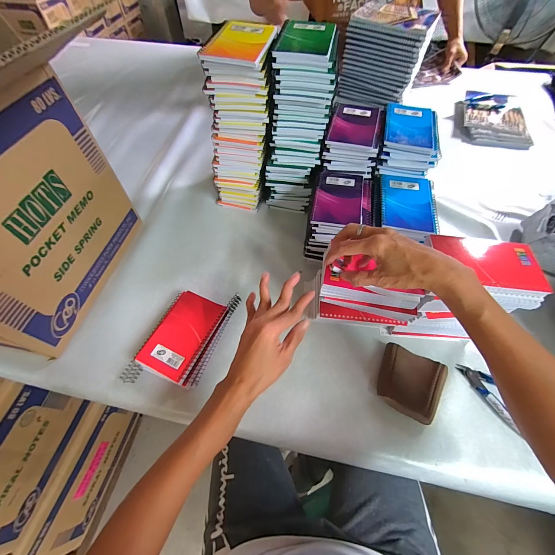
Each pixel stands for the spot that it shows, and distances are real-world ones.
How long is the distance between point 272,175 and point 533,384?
493mm

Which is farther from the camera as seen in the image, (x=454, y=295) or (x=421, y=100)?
(x=421, y=100)

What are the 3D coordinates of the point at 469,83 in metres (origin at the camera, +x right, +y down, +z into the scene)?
(0.660, -0.666, 0.905)

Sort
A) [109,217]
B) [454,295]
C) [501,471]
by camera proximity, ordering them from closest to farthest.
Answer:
[454,295] < [501,471] < [109,217]

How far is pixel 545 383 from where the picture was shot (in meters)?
0.226

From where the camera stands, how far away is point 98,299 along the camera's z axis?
1.525 feet

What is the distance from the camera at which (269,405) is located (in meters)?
0.383

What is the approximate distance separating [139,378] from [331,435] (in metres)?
0.295

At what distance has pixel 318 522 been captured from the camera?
1.428 ft

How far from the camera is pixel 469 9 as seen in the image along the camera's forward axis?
1479 millimetres

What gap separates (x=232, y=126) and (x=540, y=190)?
0.750m

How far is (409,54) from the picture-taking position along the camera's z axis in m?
0.690

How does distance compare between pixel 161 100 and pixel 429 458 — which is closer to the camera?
pixel 429 458

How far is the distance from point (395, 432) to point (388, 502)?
174 millimetres

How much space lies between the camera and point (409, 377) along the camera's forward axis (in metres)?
0.389

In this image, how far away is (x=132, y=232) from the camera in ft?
1.776

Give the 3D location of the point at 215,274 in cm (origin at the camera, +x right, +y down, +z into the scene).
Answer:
(-11.9, -0.5, 50.6)

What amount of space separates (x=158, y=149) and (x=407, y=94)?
2.737 feet

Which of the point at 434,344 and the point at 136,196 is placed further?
the point at 136,196

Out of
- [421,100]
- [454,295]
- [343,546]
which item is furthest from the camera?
[421,100]

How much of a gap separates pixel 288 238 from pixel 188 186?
11.09 inches

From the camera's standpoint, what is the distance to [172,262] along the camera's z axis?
50.1cm

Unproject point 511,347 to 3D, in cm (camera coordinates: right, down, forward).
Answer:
(21.4, 6.4, 24.1)
